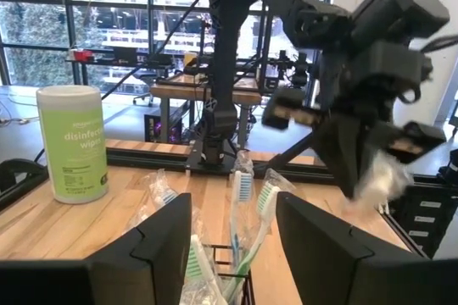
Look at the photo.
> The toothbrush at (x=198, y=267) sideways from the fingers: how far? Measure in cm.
2.3 cm to the left
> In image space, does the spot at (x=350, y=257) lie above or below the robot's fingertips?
below
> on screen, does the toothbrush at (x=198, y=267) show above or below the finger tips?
below
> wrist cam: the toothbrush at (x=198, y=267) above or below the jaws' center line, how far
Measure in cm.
12.8 cm down
